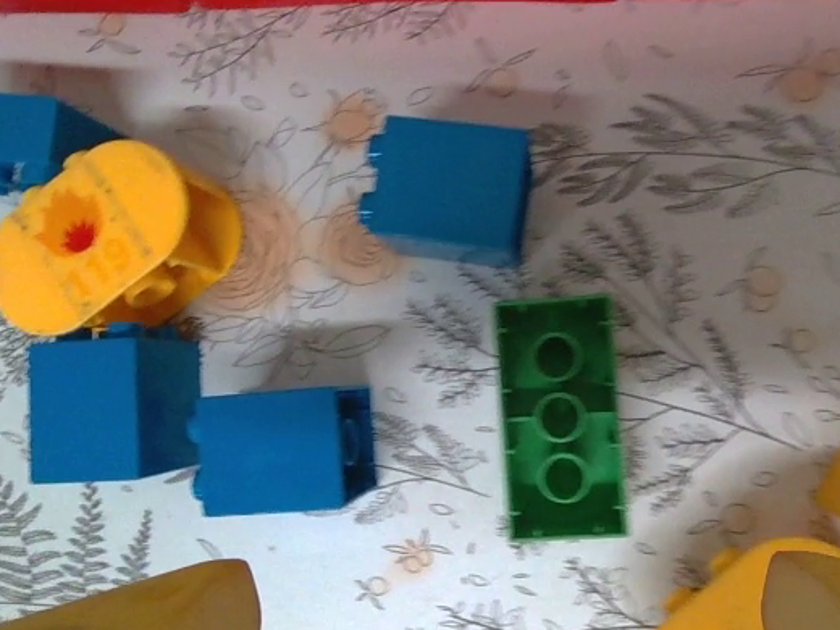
<question>Does moving the green brick at column 561, row 417 a short way to the right in the image take it farther from the yellow toy block at column 104, row 243?
A: no B: yes</question>
<answer>B: yes</answer>
<question>Measured horizontally, which is nearer the left border of the photo: the yellow toy block at column 104, row 243 or the green brick at column 561, row 417?
A: the green brick B: the yellow toy block</question>
<answer>B: the yellow toy block</answer>
